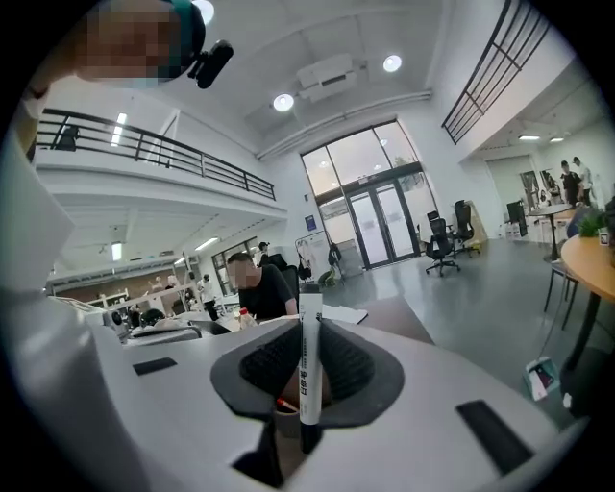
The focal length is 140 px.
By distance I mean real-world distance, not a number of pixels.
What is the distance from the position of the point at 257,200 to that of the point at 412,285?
3862 millimetres

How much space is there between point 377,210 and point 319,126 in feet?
10.734

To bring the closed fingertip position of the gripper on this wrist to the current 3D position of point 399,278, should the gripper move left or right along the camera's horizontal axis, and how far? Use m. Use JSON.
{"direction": "right", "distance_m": 1.982}

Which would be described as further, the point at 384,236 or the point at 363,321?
the point at 384,236

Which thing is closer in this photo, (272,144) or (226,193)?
(226,193)

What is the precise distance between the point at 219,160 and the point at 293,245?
3.193m

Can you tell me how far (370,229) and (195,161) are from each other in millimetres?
4813

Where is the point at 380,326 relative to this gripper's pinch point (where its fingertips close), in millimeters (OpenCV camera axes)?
(298, 281, 417)

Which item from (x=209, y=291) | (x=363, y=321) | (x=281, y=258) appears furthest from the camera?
(x=209, y=291)

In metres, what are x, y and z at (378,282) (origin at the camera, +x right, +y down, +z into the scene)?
(1.589, 0.841, 3.146)

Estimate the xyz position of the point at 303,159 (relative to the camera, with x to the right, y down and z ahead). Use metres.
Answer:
(-0.238, -3.099, 4.711)

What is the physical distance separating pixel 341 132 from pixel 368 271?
460.6 cm

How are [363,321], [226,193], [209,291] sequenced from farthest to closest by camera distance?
[209,291]
[226,193]
[363,321]

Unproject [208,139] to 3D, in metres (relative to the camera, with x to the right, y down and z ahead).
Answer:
(-2.519, -2.630, 2.670)

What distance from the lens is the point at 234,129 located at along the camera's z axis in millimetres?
3374

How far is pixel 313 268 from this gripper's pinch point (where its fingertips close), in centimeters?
439.1

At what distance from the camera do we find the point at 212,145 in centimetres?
279.8

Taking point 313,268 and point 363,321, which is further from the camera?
point 313,268

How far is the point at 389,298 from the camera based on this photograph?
0.734 m

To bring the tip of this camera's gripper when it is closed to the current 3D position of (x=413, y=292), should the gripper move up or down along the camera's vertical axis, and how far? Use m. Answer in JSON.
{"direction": "down", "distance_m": 0.727}

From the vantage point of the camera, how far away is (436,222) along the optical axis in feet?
6.342

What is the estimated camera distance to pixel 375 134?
388.3cm

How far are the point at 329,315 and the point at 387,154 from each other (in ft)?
16.776

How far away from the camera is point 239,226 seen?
182.90 inches

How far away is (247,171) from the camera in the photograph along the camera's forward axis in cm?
383.2

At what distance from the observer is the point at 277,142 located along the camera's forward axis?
4182 millimetres

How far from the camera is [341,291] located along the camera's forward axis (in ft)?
10.888
